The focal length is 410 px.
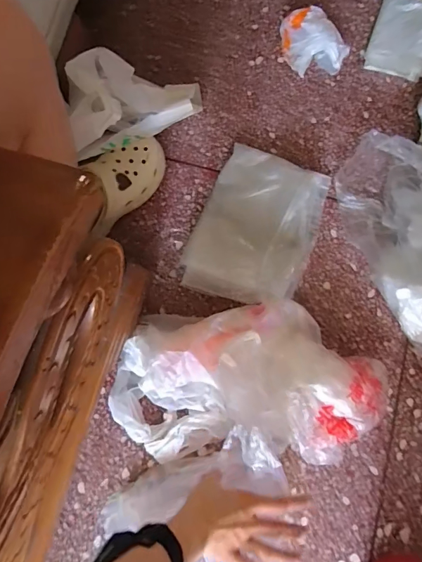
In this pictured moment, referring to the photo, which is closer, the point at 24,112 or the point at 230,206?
the point at 24,112

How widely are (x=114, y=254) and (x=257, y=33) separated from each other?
0.593m

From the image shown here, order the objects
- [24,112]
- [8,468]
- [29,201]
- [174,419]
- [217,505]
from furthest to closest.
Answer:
[174,419] > [217,505] > [8,468] > [24,112] > [29,201]

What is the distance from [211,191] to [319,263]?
242 millimetres

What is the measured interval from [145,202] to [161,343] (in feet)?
0.866

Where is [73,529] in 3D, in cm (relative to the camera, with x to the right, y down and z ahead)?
(-23.0, 40.7, 75.1)

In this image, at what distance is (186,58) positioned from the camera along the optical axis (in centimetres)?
77.9

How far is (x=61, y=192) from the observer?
257mm

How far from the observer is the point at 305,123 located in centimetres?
76.8

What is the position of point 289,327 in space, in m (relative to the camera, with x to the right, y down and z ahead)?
(0.129, 0.073, 0.696)

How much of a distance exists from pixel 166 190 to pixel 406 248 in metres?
0.441

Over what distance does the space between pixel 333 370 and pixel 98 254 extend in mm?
401

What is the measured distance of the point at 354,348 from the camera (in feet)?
2.433

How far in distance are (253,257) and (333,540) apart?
471mm

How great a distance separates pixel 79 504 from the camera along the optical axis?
0.755 m

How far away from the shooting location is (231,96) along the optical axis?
774 millimetres

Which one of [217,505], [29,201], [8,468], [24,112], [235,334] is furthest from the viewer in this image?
[235,334]

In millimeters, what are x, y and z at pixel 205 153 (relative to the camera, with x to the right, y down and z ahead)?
(-10, -252, 770)

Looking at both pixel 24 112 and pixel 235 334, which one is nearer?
pixel 24 112

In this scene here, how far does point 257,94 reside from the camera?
30.47 inches

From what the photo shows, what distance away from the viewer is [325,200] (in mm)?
755

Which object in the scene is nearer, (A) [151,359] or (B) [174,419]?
(A) [151,359]

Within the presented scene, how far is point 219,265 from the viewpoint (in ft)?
2.257
